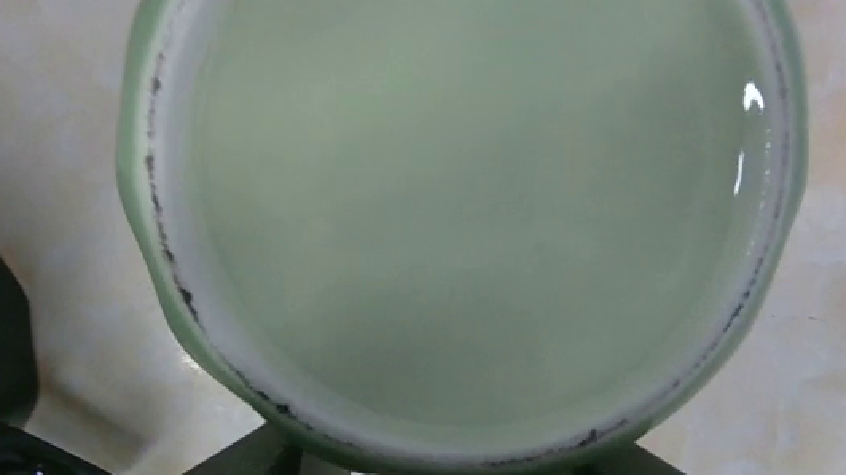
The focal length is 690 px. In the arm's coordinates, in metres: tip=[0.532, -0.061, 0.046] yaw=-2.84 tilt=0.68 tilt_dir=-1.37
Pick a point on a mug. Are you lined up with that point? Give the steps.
Mug: pixel (618, 266)
Where the gripper would land if lowered straight down: (427, 355)
Gap right in the image ≈ 0.016 m
Gap up in the image ≈ 0.036 m
Image right, in the arm's axes = (cos(yaw), sin(yaw)) = (cos(-2.84), sin(-2.84)) = (-0.955, -0.297)
Image up, in the arm's axes = (-sin(yaw), cos(yaw)) = (0.297, -0.955)
Move = gap right × image right + gap up × image up = 0.016 × (-0.955, -0.297) + 0.036 × (0.297, -0.955) = (-0.005, -0.039) m
Target = tip + move = (0.532, -0.061) + (-0.005, -0.039) = (0.527, -0.100) m
Distance to move = √((-0.005)² + (-0.039)²) = 0.039 m
Lined up (within 0.02 m)? 0.039 ≥ 0.02, so no
